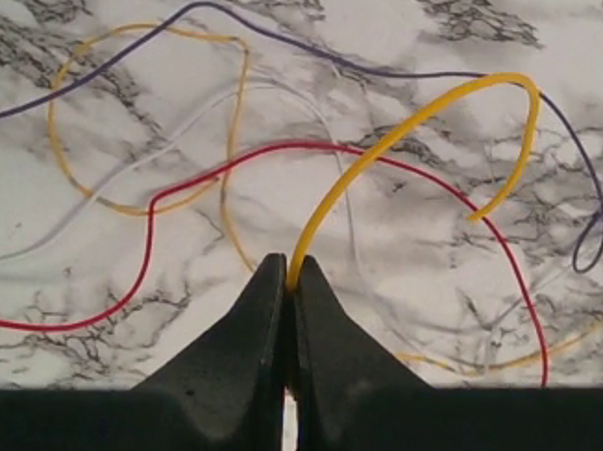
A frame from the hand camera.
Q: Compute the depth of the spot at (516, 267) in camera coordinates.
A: 34.0cm
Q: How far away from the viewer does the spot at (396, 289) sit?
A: 31.1cm
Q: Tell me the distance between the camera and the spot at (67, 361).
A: 25.4cm
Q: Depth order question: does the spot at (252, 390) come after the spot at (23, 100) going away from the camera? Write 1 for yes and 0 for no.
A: 0
